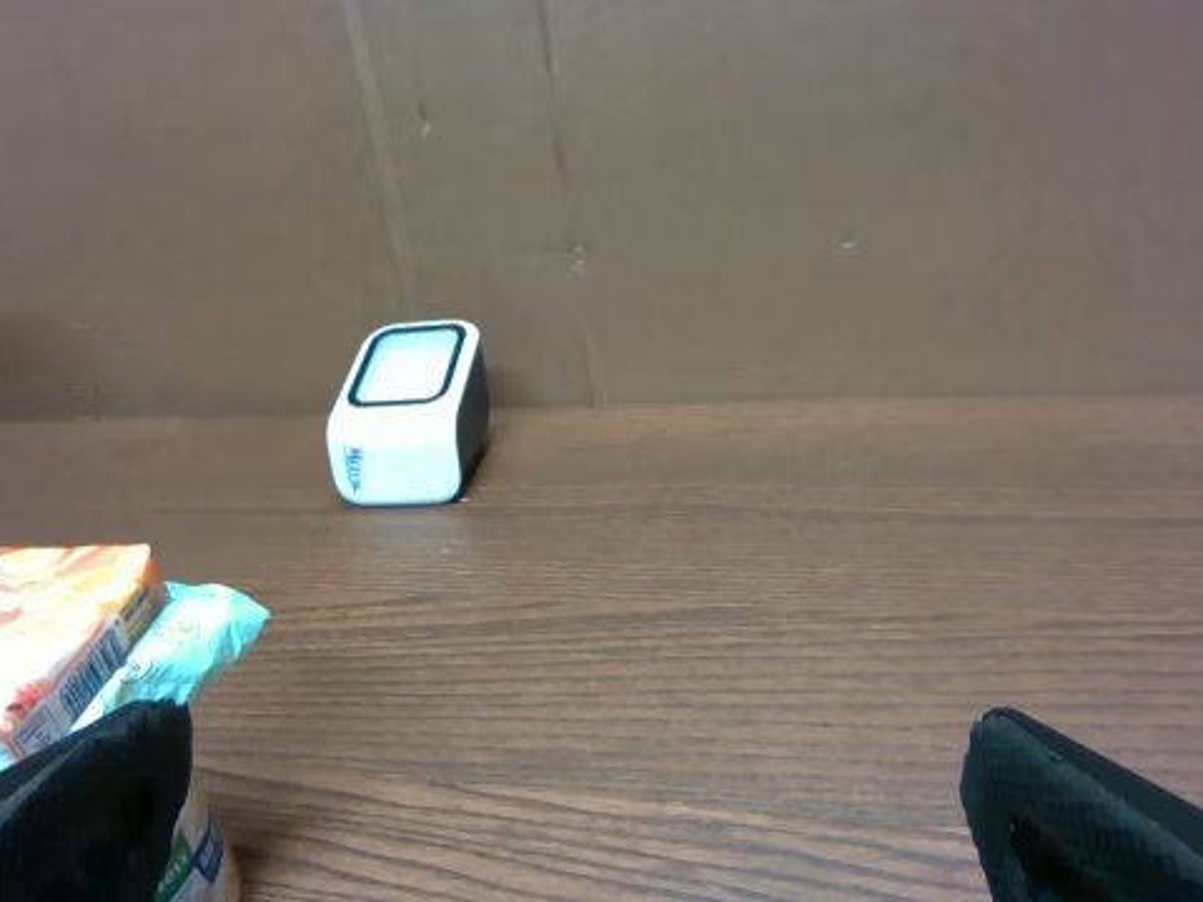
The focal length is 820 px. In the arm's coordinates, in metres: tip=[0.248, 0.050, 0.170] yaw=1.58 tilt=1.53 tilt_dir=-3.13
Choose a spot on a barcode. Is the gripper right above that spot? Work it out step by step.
Barcode: at (81, 685)
Going straight down, the gripper lands: below the picture
Error right in the picture: about -0.148 m
Error up in the picture: about 0.100 m
Picture right, in the arm's axes = (cos(yaw), sin(yaw)) = (cos(1.58), sin(1.58)) = (-0.009, 1.000)
Picture up, in the arm's axes = (-sin(yaw), cos(yaw)) = (-1.000, -0.009)
Move = error right * picture right + error up * picture up = -0.148 * (-0.009, 1.000) + 0.100 * (-1.000, -0.009) = (-0.099, -0.149) m
Target = tip + move = (0.248, 0.050) + (-0.099, -0.149) = (0.149, -0.099) m
Length of the move = sqrt((-0.099)^2 + (-0.149)^2) = 0.179 m
Lined up (within 0.02 m)? 0.179 >= 0.02, so no
